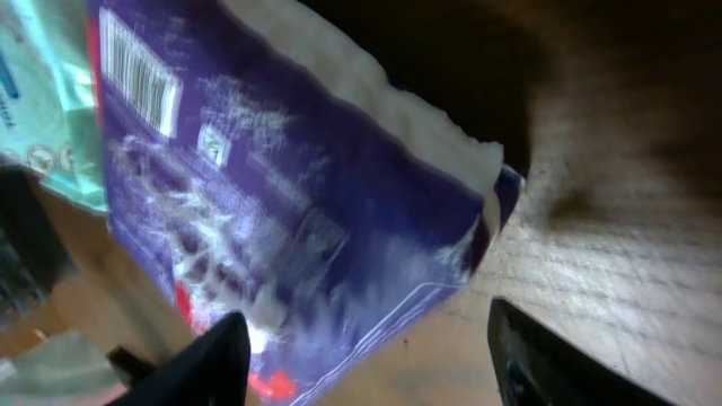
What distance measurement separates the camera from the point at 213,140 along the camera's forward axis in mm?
80

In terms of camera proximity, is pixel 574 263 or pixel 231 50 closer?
pixel 231 50

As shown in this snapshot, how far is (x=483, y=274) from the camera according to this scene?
0.121 m

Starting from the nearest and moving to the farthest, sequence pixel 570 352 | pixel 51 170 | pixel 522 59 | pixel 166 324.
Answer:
pixel 570 352 → pixel 522 59 → pixel 51 170 → pixel 166 324

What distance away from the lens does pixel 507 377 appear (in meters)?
0.084

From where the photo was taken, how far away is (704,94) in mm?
73

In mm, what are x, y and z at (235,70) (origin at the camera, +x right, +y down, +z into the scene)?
(-25, -27, 75)

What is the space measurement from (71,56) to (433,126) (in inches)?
5.60

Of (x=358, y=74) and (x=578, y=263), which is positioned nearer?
(x=358, y=74)

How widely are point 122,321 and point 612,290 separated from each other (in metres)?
0.530

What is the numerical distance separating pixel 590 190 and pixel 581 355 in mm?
46

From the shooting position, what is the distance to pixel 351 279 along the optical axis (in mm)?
76

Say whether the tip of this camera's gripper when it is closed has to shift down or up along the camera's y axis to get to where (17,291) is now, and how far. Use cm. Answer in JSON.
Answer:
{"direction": "down", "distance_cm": 7.3}

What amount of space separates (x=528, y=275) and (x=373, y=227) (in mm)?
67

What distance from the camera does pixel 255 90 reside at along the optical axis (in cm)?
7.4

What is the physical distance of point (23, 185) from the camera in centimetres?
44.0

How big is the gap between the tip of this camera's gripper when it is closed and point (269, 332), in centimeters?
2.3

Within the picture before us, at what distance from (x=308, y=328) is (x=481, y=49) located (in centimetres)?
8.2

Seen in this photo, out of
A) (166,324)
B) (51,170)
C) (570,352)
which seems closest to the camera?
(570,352)

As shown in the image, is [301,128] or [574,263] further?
[574,263]

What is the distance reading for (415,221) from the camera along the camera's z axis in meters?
0.067

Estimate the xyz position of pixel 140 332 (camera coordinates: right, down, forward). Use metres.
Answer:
(-0.256, 0.154, 0.427)

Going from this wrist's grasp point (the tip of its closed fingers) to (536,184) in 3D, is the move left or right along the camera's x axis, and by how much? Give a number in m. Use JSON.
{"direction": "right", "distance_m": 0.049}

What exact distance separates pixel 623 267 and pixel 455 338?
0.066 m

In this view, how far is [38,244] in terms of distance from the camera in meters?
0.452

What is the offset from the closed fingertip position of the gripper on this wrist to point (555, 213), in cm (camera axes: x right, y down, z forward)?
(5.4, -3.2, 0.5)

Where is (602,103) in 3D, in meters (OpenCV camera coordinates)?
(0.056, -0.023, 0.083)
